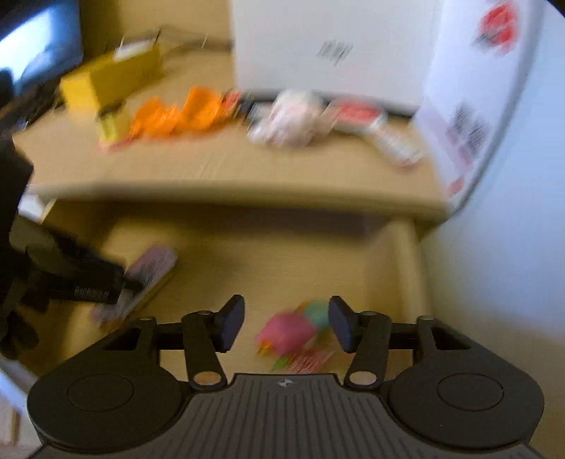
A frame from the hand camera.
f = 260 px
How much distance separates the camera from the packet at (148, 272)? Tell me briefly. The packet at (148, 272) lies at roughly 292 millimetres from the camera.
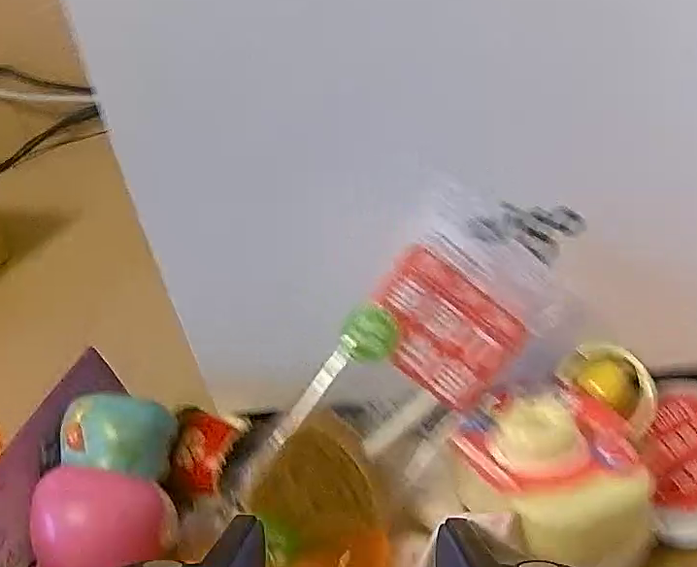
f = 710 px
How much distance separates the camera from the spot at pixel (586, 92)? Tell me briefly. The spot at pixel (586, 92) lies at roughly 172 millimetres from the camera.
